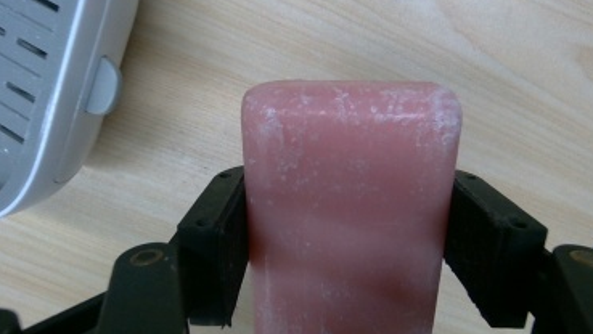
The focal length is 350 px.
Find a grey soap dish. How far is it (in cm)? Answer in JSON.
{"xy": [21, 156], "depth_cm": 11.0}
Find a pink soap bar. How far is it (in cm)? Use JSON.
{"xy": [349, 142], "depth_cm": 7.8}
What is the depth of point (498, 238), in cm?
7.1
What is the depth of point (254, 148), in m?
0.081
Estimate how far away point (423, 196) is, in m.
0.083
